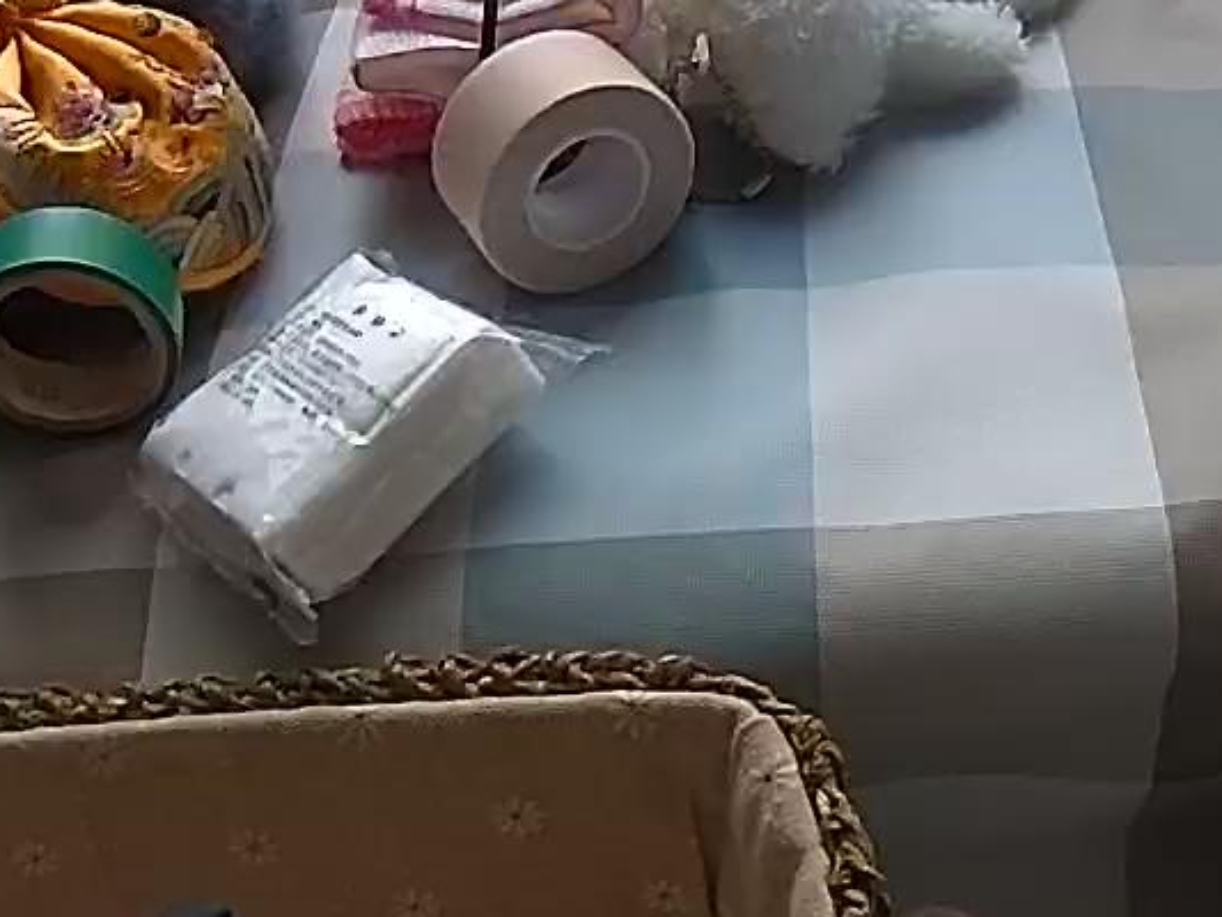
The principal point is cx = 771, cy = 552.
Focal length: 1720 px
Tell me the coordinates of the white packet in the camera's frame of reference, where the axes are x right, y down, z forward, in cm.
(-7.6, -1.9, 29.3)
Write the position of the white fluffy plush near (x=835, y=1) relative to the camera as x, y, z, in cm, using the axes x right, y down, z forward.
(0.4, -10.5, 34.9)
